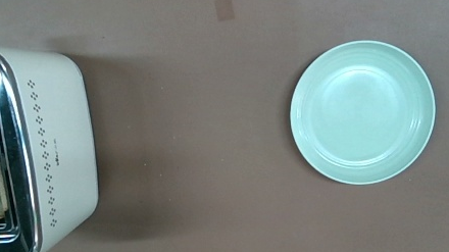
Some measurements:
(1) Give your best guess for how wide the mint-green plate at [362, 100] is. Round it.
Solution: 20 centimetres, roughly.
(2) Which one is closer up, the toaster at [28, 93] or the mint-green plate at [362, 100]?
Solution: The toaster is closer.
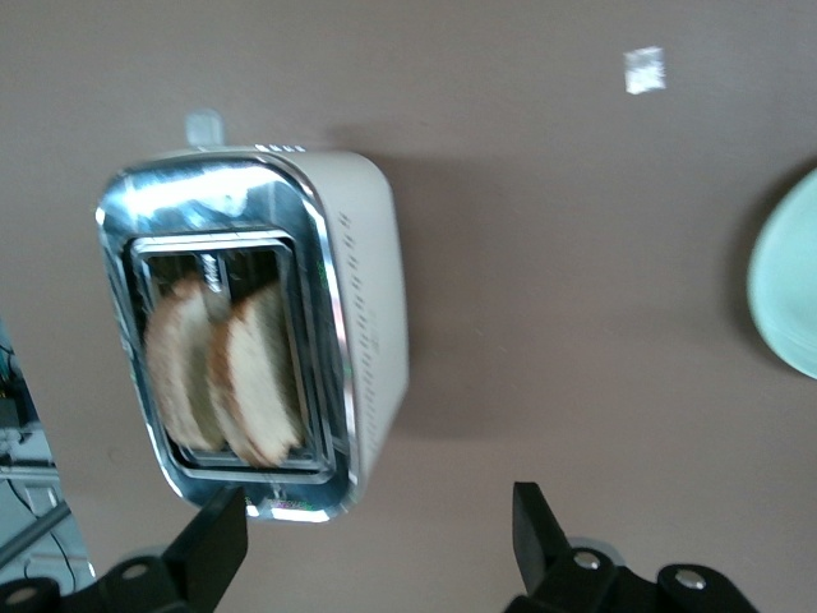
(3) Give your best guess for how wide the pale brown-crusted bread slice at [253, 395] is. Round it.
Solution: 5 centimetres, roughly.
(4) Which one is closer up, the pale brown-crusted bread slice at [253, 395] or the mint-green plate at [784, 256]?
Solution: The pale brown-crusted bread slice is closer.
